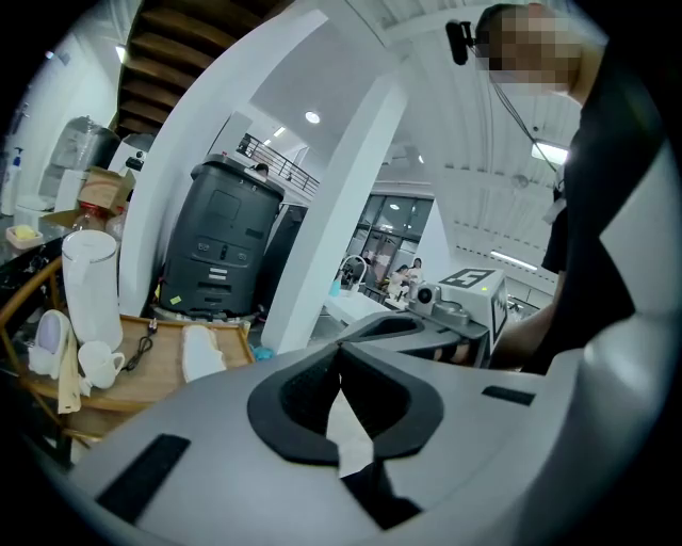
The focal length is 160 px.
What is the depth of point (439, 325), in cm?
13.4
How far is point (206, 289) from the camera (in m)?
0.77
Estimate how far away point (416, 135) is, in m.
1.56
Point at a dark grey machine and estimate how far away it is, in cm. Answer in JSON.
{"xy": [226, 219], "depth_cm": 74.9}
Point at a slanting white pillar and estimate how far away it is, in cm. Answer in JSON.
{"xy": [325, 234], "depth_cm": 81.5}
